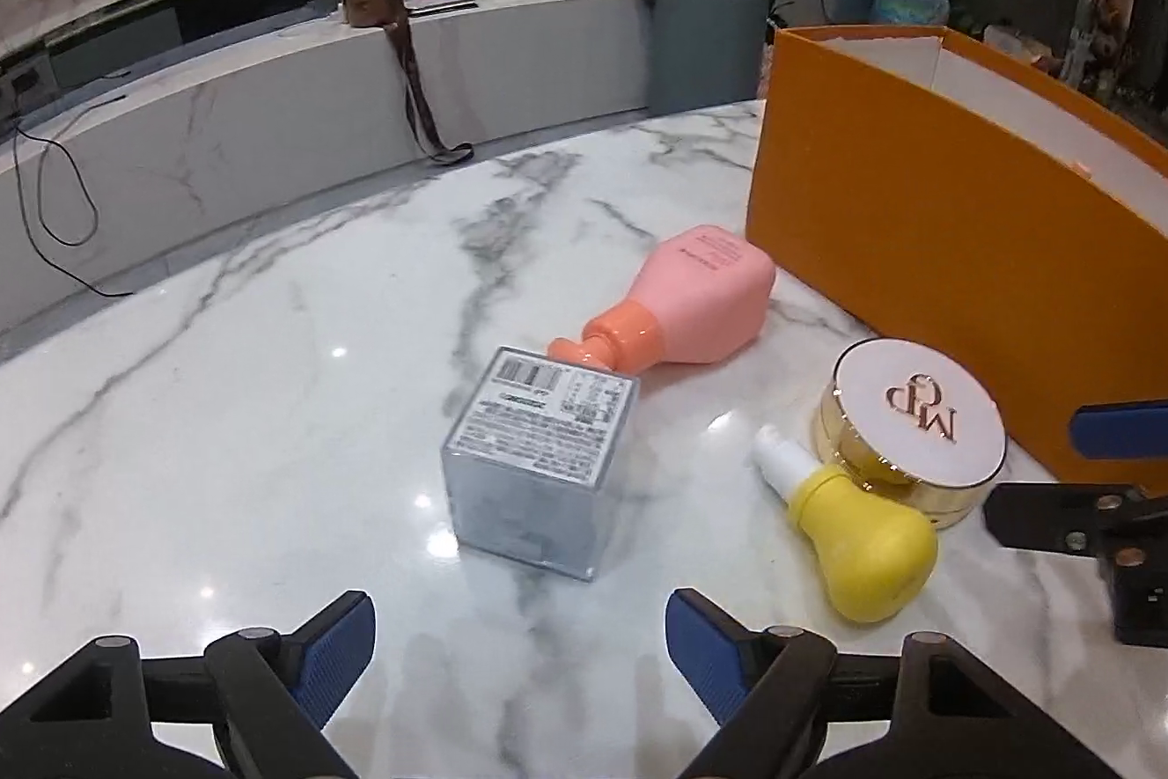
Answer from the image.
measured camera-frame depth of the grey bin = 1046 millimeters
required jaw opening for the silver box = 47 millimeters
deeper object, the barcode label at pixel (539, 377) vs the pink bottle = the pink bottle
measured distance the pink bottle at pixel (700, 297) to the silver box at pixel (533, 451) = 102 millimeters
